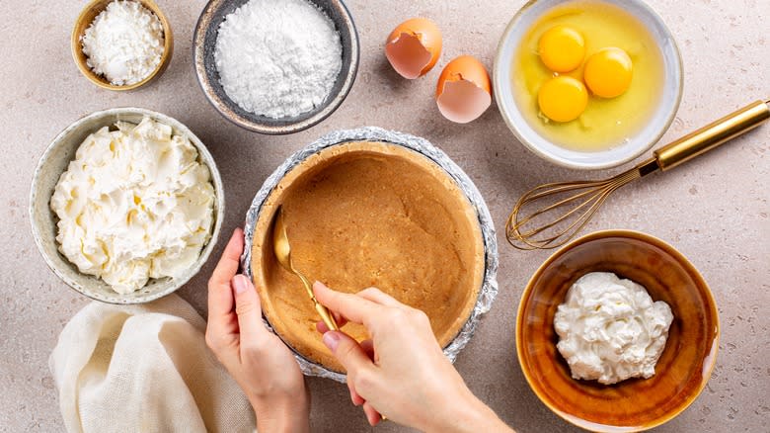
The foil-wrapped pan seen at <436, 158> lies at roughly 827 mm from the camera.
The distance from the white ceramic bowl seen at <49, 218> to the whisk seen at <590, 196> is 455 mm.
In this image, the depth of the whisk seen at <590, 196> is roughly 890 mm.
